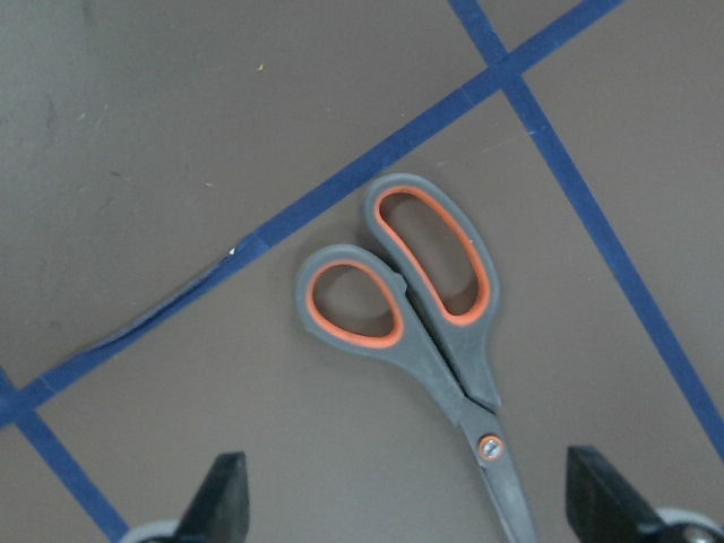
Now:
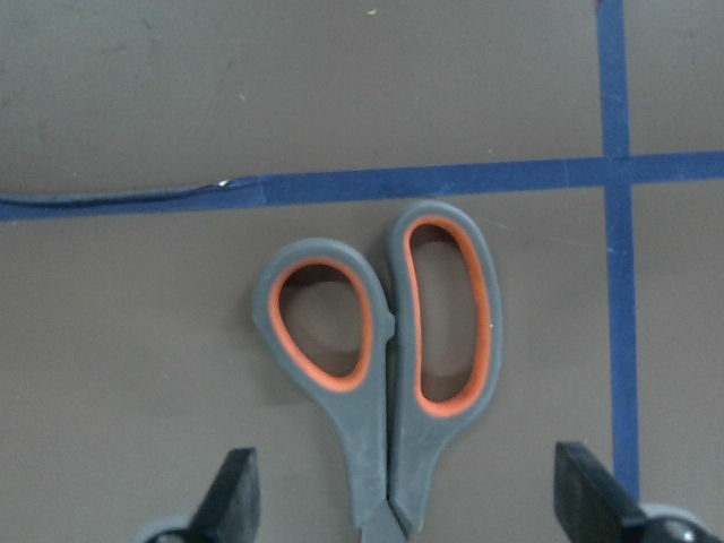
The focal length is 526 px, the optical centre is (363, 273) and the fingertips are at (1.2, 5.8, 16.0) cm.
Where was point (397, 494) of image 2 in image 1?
[471, 390]
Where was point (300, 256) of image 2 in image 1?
[312, 271]
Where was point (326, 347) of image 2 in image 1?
[365, 320]
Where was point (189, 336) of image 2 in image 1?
[271, 363]
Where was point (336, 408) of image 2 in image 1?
[395, 357]
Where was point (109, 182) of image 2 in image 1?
[159, 294]
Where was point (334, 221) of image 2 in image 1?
[322, 232]
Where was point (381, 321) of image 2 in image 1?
[393, 282]
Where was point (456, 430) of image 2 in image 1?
[487, 325]
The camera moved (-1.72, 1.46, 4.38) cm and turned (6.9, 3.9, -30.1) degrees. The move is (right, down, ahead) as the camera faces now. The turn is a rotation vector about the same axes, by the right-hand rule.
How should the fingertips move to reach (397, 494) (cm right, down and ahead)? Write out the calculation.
In image 1: (471, 390)
Lens distortion: small
Corrected for the turn = (471, 390) rotated by (-6.9, -3.9, 30.1) degrees = (347, 486)
Shift in x = 347 − 397 = -50 px
Pixels from centre = 347 − 363 = -16 px
Depth = (focal length × move right − pixels from centre × move ahead) / shift = (526 × (-1.72) − (-16) × 4.38) / (-50) = (-904.72 − (-70.08)) / (-50) = -834.64 / (-50) = 16.7 cm
Right of the camera = (x − centre x) × depth / focal length = (397 − 363) × 16.7 / 526 = 1.1 cm
Down from the camera = (y − centre y) × depth / focal length = (494 − 273) × 16.7 / 526 = 7.0 cm
Offset = (right, down, depth) − fingertips = (1.1, 7.0, 16.7) − (1.2, 5.8, 16.0) = (-0.1, 1.2, 0.7) cm
Between the fingers? maybe
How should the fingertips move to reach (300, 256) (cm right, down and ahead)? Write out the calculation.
In image 1: (312, 271)
Lens distortion: small
Corrected for the turn = (312, 271) rotated by (-6.9, -3.9, 30.1) degrees = (269, 297)
Shift in y = 297 − 256 = 41 px
Pixels from centre = 297 − 273 = 24 px
Depth = (focal length × move down − pixels from centre × move ahead) / shift = (526 × 1.46 − 24 × 4.38) / 41 = (767.96 − 105.12) / 41 = 662.84 / 41 = 16.2 cm
Right of the camera = (x − centre x) × depth / focal length = (300 − 363) × 16.2 / 526 = -1.9 cm
Down from the camera = (y − centre y) × depth / focal length = (256 − 273) × 16.2 / 526 = -0.5 cm
Offset = (right, down, depth) − fingertips = (-1.9, -0.5, 16.2) − (1.2, 5.8, 16.0) = (-3.1, -6.3, 0.2) cm
Between the fingers? no
